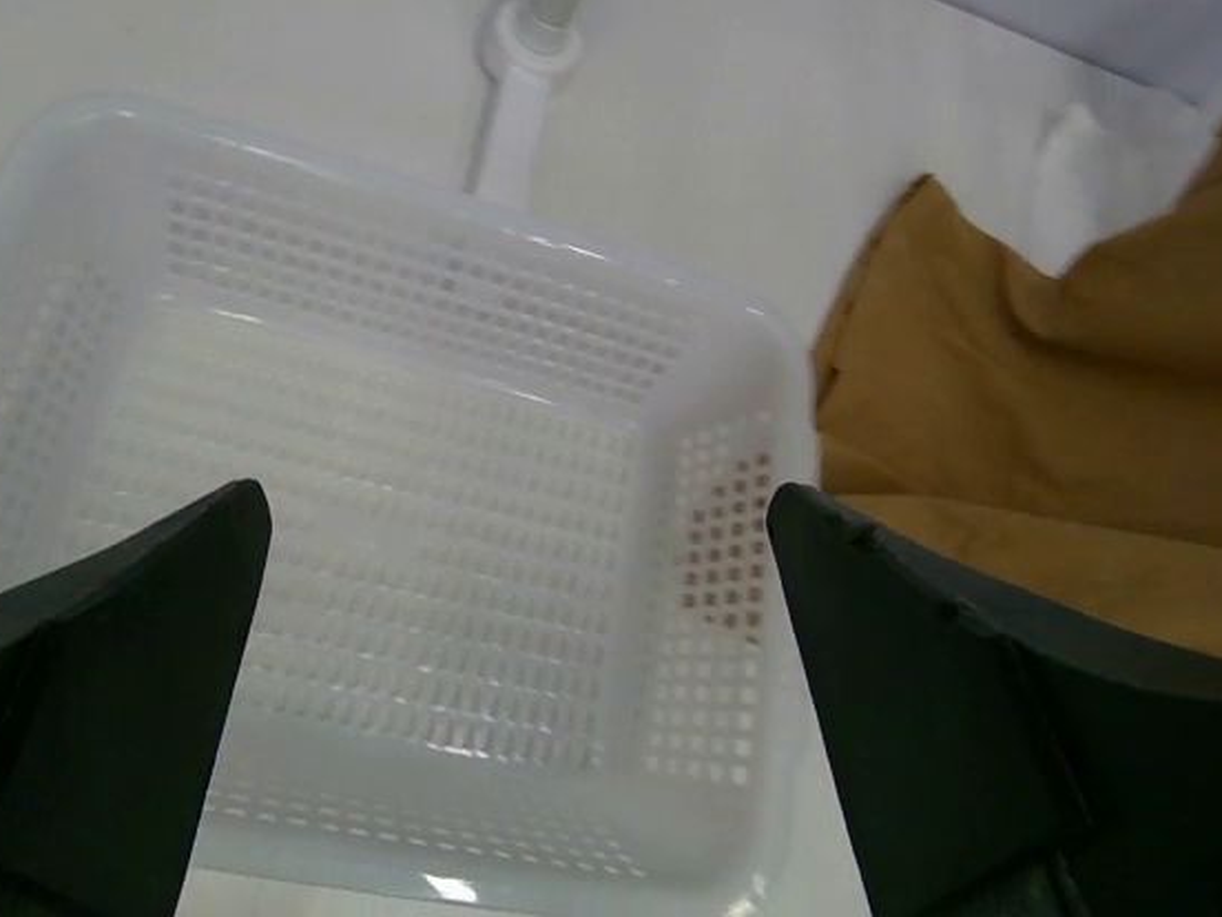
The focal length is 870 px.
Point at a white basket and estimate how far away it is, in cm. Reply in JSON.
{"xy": [516, 435], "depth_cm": 45.3}
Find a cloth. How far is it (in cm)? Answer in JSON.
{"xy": [1037, 424], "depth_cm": 54.7}
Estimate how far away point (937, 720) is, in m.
0.09
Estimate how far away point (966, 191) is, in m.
0.63
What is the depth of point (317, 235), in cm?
38.5
